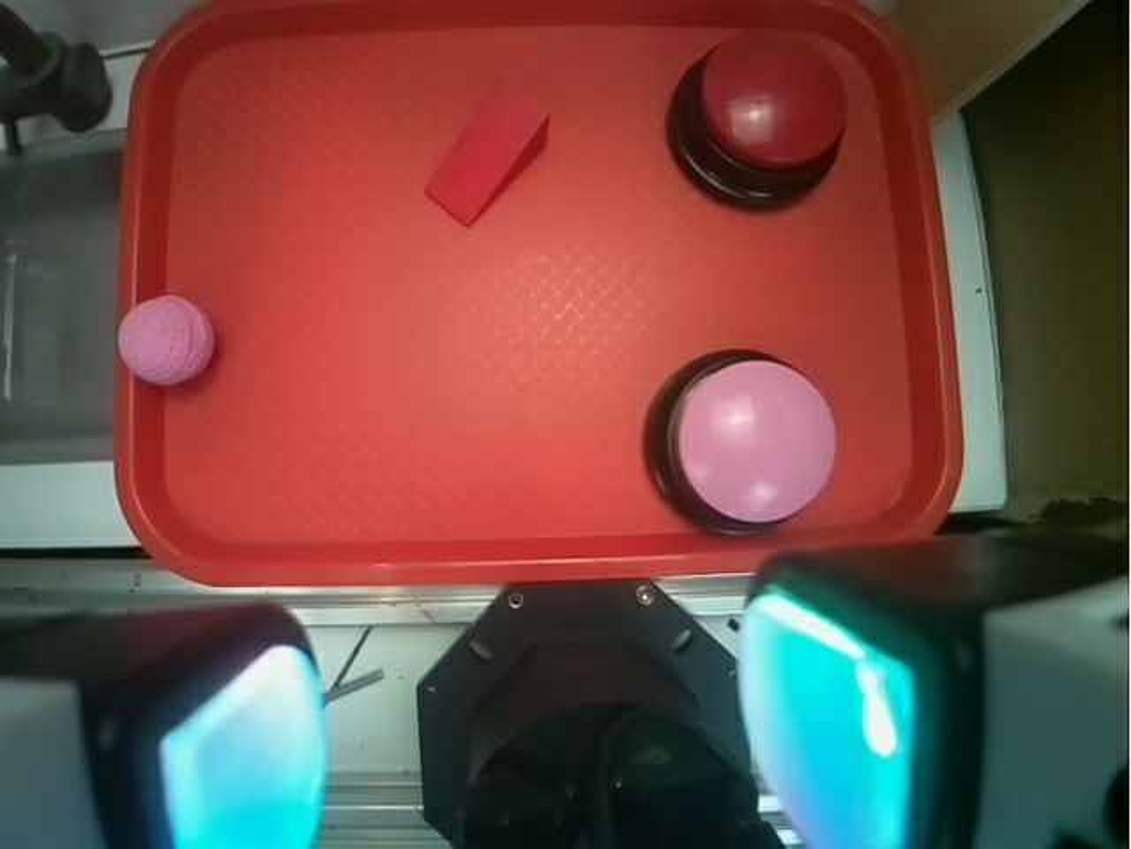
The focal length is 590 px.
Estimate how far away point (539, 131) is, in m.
0.278
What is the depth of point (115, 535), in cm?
29.7
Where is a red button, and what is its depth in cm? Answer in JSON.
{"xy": [760, 115], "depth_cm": 26.1}
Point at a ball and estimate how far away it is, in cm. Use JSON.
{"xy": [168, 342], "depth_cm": 26.1}
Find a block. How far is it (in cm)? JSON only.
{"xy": [486, 154], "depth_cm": 28.0}
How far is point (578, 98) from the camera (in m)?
0.296
